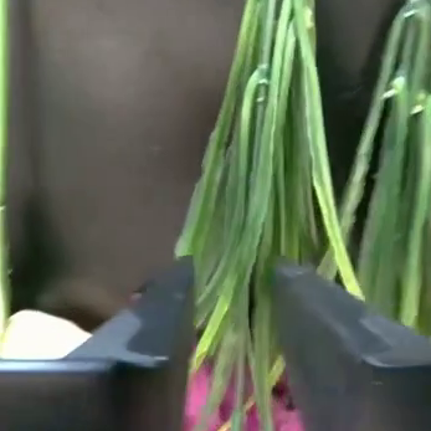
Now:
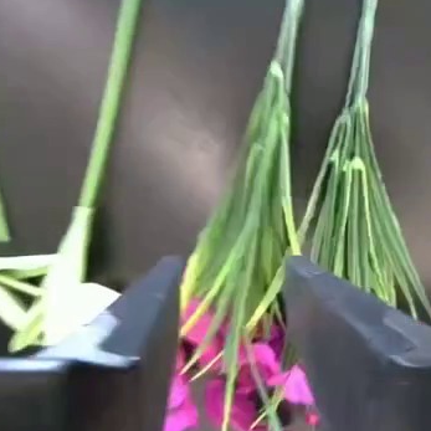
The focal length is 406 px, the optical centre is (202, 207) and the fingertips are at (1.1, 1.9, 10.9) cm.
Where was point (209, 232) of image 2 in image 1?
[191, 235]
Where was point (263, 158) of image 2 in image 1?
[270, 100]
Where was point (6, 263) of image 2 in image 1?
out of view
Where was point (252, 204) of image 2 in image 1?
[256, 183]
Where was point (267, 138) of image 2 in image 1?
[274, 59]
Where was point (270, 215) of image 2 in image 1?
[289, 204]
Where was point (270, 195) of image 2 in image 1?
[287, 170]
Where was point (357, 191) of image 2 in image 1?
out of view
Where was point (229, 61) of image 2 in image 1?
out of view
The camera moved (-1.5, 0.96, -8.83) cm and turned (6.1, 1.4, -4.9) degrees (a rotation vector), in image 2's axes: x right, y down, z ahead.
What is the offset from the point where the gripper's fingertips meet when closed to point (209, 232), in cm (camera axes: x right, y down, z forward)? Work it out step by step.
In image 1: (191, 235)
Lens distortion: small
With the camera's turn undone = (191, 235) rotated by (-6.1, -1.4, 4.9) degrees = (177, 277)
Shift in y = 277 - 232 = 45 px
Pixels from centre = 277 - 207 = 70 px
Depth = (focal length * move down - pixels from centre * move ahead) / shift = (406 * 0.96 - 70 * (-8.83)) / 45 = (389.76 - (-618.1)) / 45 = 1007.86 / 45 = 22.4 cm
Right of the camera = (x - centre x) * depth / focal length = (209 - 202) * 22.4 / 406 = 0.4 cm
Down from the camera = (y - centre y) * depth / focal length = (232 - 207) * 22.4 / 406 = 1.4 cm
Offset = (right, down, depth) - fingertips = (0.4, 1.4, 22.4) - (1.1, 1.9, 10.9) = (-0.7, -0.5, 11.5) cm
Would the fingertips close on that exact spot? no
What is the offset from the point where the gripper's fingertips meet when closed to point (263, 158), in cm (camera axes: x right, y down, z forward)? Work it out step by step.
In image 1: (270, 100)
Lens distortion: small
With the camera's turn undone = (270, 100) rotated by (-6.1, -1.4, 4.9) degrees = (265, 151)
Shift in y = 151 - 158 = -7 px, too small to triangulate
Estimated depth: about 20.8 cm
Right of the camera = (x - centre x) * depth / focal length = (263 - 202) * 20.8 / 406 = 3.1 cm
Down from the camera = (y - centre y) * depth / focal length = (158 - 207) * 20.8 / 406 = -2.5 cm
Offset = (right, down, depth) - fingertips = (3.1, -2.5, 20.8) - (1.1, 1.9, 10.9) = (2.0, -4.4, 9.9) cm
Would the fingertips close on that exact spot? no
